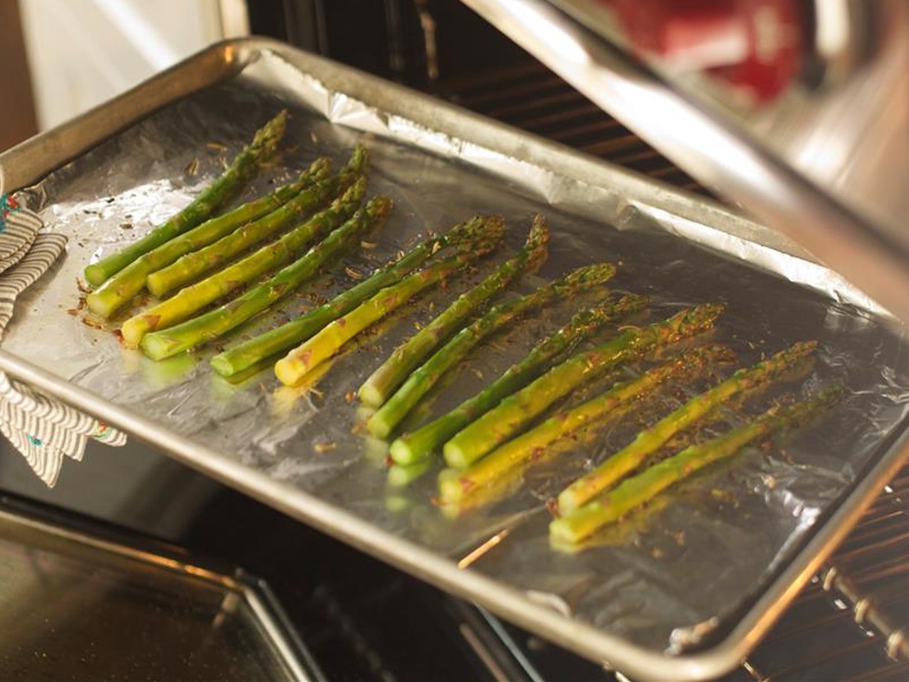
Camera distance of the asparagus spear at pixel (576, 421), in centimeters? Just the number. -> 125.9
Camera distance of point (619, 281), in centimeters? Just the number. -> 139.8
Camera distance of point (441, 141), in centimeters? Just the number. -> 154.9
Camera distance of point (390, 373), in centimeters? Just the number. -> 131.3
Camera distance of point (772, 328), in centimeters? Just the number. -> 134.0
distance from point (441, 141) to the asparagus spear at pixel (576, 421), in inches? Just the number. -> 13.6
